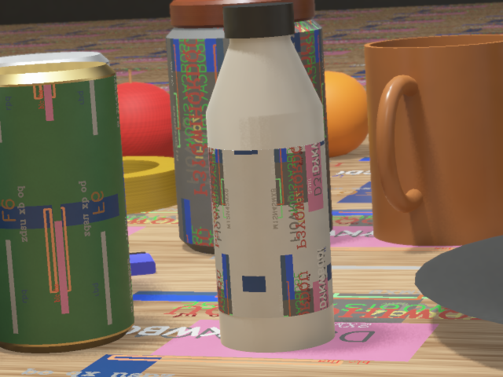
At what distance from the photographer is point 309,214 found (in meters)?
0.68

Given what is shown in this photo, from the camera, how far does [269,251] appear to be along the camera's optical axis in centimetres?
67.1

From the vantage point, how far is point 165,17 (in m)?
3.81

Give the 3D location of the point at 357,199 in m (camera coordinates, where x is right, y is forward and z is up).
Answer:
(0.070, 1.055, -0.007)

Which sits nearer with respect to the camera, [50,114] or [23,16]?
[50,114]

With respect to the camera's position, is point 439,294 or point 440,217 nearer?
point 439,294

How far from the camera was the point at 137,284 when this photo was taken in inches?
32.71

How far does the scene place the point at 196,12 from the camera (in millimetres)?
875

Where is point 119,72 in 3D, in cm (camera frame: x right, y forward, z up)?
(-18.4, 223.9, 16.1)

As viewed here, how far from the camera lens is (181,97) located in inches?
35.00

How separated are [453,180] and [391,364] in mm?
245

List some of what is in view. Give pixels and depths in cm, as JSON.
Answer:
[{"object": "can", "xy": [62, 210], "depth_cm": 68.8}, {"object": "plug", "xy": [141, 264], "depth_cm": 85.3}]

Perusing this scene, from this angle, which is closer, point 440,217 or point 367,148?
point 440,217

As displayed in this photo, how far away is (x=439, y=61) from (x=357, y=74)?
3.676 feet

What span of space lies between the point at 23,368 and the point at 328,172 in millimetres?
284

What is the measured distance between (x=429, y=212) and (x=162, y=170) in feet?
0.81

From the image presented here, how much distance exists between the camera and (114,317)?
0.71m

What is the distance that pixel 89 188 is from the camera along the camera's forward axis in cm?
69.2
